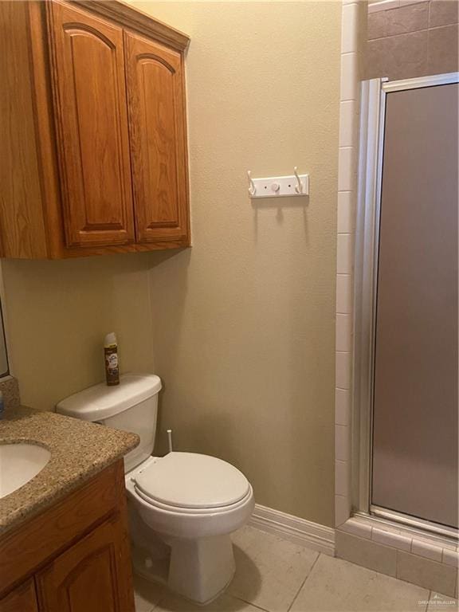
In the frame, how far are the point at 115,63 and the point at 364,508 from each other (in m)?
1.96

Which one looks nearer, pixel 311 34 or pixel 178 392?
pixel 311 34

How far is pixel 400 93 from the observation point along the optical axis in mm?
1627

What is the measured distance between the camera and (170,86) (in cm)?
177

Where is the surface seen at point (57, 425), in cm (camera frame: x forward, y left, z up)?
(141, 54, -37)

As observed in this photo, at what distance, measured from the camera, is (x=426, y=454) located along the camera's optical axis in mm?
1841

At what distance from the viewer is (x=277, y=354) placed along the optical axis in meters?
1.85

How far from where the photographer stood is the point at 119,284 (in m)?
1.98

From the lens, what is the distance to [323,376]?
5.82ft

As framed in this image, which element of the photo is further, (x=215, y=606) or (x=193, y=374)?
(x=193, y=374)

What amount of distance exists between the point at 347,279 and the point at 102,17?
3.95 feet

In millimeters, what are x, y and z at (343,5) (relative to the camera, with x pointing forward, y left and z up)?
(1483, -375, 992)

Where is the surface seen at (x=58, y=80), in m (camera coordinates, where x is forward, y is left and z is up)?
(1.34, 0.51, 0.67)

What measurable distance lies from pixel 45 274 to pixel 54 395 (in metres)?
0.47

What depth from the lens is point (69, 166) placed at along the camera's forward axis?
1397 millimetres

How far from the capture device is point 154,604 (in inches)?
66.1

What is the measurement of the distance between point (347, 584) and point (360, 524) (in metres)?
0.22

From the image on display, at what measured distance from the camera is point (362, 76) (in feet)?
5.17

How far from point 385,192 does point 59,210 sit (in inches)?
46.4

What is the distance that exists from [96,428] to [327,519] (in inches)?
43.1

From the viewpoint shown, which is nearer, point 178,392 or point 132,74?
point 132,74
